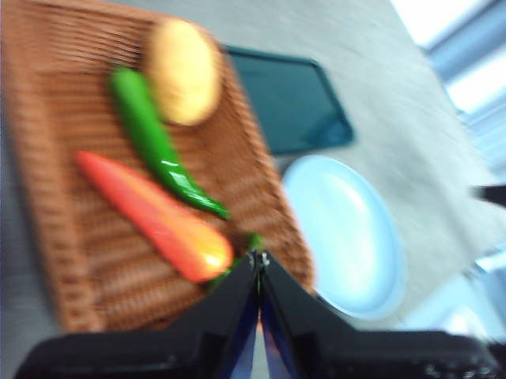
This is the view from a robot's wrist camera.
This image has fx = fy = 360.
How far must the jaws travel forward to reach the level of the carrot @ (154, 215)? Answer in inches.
5.2

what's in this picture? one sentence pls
A black gripper is over a brown tray holding vegetable-like items, with a pale blue plate and a dark green tray-like item beside it.

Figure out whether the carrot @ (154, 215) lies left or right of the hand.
left

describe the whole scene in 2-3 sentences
A brown slatted tray on a grey surface holds a long green pepper-like item, an orange-red carrot-like item and a lumpy yellow item. To its right are a dark green rectangular item and a round pale blue plate, with blurry white and blue shapes farther right. Black gripper fingers reach in from the bottom, and part of something green shows next to their tip.

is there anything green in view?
Yes, there is.

